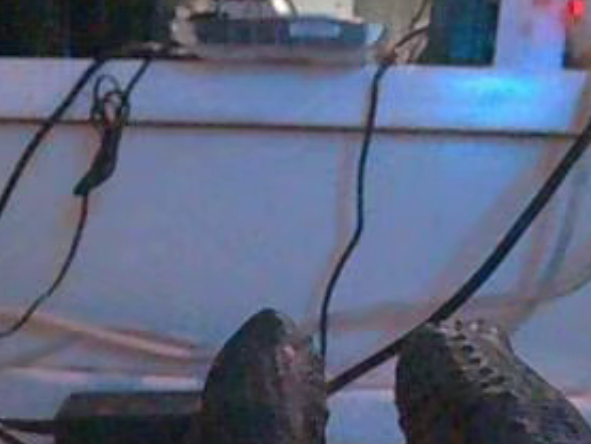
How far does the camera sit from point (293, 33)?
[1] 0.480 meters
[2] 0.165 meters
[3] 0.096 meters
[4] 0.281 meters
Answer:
1
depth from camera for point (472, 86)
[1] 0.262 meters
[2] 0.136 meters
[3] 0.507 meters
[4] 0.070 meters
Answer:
3
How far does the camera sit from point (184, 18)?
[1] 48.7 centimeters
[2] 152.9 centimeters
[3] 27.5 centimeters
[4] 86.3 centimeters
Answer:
1
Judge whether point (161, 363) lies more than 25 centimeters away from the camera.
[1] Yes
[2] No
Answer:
1
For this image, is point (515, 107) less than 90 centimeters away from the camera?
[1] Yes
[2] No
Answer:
1
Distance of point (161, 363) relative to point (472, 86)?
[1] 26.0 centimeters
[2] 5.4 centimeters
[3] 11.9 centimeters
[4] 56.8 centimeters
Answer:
1
